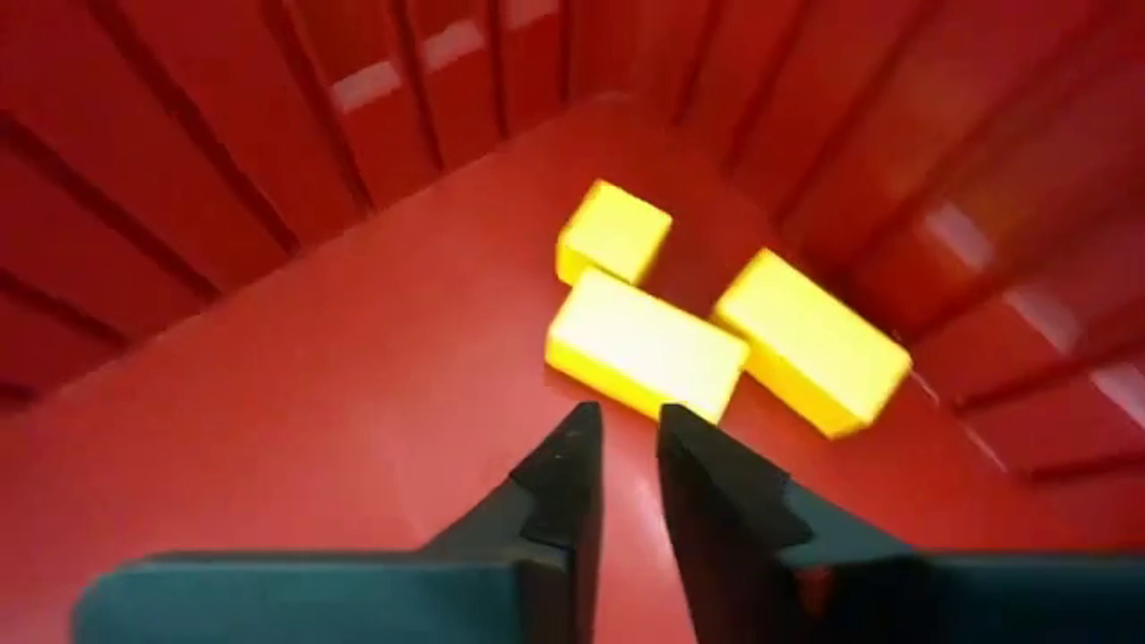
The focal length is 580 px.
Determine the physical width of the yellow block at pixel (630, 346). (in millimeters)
About 38 mm.

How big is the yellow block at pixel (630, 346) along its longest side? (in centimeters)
About 6.2 cm.

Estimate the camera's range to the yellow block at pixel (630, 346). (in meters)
About 0.192 m.

